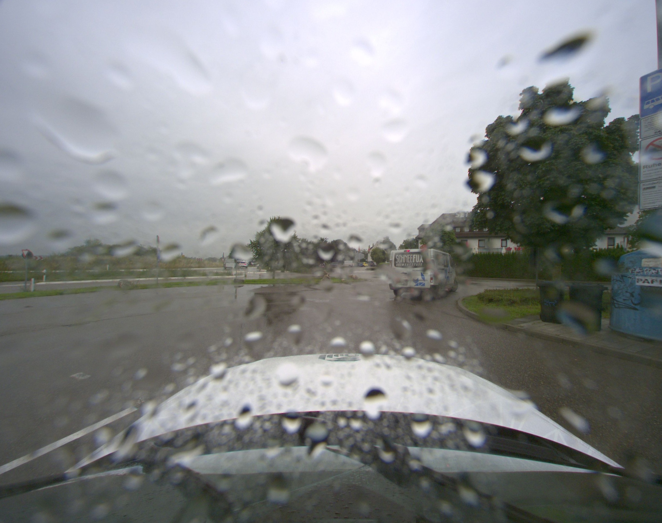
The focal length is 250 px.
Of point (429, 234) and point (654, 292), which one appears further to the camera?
point (429, 234)

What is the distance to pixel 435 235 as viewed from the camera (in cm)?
3691

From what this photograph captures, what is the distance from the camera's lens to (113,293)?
11.2m

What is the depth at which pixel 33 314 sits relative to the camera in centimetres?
696

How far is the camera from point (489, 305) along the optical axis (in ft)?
25.0

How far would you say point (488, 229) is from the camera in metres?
9.26

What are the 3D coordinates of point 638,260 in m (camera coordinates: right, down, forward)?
(5.30, 0.01, 4.33)

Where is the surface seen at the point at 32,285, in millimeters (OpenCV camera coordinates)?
(-26697, 2251, 21789)

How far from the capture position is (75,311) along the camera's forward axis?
7236mm

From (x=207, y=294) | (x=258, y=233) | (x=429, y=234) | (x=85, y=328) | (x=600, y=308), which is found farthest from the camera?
(x=429, y=234)

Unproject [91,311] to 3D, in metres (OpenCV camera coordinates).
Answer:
(-7.25, 1.51, 7.34)

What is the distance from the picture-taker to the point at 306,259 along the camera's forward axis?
52.3 metres

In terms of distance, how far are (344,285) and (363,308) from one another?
7861mm

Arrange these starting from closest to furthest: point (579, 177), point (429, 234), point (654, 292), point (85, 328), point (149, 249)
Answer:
point (654, 292), point (85, 328), point (579, 177), point (429, 234), point (149, 249)

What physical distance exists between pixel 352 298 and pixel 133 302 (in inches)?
313

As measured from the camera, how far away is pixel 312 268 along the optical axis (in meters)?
48.2

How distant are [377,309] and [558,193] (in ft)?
21.7

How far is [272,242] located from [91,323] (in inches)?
599

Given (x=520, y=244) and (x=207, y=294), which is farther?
(x=207, y=294)

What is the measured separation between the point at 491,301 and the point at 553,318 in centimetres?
265

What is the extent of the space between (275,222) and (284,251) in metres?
2.71

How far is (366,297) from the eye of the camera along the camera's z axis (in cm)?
1036

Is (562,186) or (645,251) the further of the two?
(562,186)
